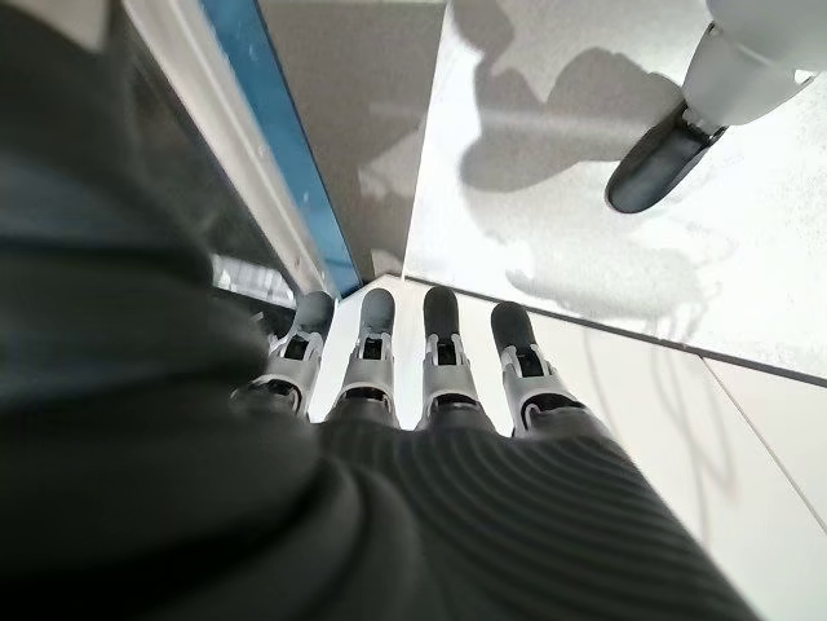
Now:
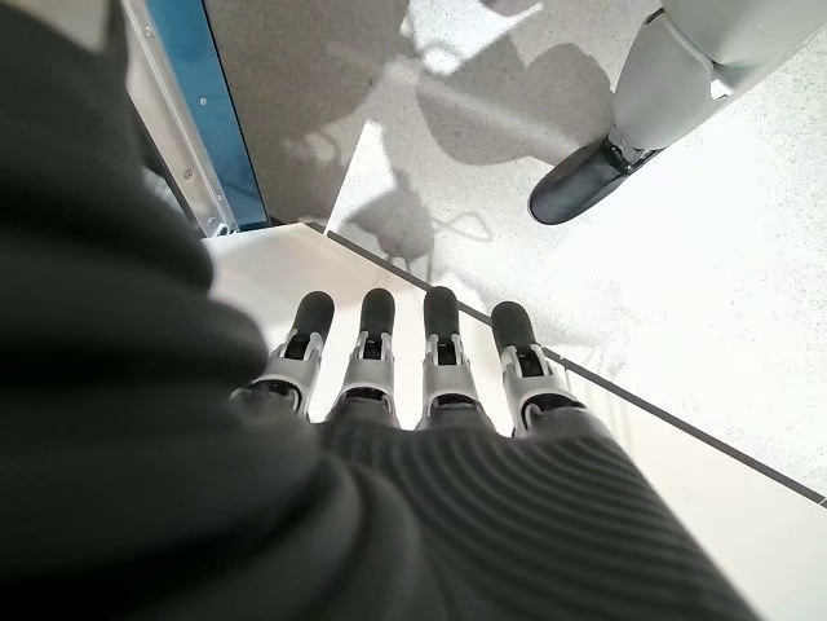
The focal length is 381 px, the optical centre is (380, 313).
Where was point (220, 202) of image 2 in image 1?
[323, 279]
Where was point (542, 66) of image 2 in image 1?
[583, 68]
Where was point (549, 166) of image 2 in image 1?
[619, 156]
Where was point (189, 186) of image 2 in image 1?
[298, 272]
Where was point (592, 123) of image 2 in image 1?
[655, 103]
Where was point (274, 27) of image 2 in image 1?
[317, 106]
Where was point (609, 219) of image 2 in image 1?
[698, 191]
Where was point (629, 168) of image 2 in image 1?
[711, 138]
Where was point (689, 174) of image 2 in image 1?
[773, 126]
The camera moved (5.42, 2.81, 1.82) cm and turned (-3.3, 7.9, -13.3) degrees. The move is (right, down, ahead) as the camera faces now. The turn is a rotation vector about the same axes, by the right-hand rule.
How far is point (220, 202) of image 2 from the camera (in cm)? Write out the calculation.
Match in image 1: (323, 279)
Lens distortion: small
With the camera's turn undone = (323, 279) rotated by (3.3, -7.9, 13.3) degrees = (280, 237)
Parallax in x = 280 − 220 = 60 px
Pixels from centre = 280 − 380 = -100 px
Depth = (focal length × move right − pixels from centre × move ahead) / parallax = (381 × 5.42 − (-100) × 1.82) / 60 = (2065.02 − (-182)) / 60 = 2247.02 / 60 = 37.5 cm
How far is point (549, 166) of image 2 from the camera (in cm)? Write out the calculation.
Match in image 1: (619, 156)
Lens distortion: small
With the camera's turn undone = (619, 156) rotated by (3.3, -7.9, 13.3) degrees = (585, 194)
Parallax in x = 585 − 549 = 36 px
Pixels from centre = 585 − 380 = 205 px
Depth = (focal length × move right − pixels from centre × move ahead) / parallax = (381 × 5.42 − 205 × 1.82) / 36 = (2065.02 − 373.1) / 36 = 1691.92 / 36 = 47.0 cm
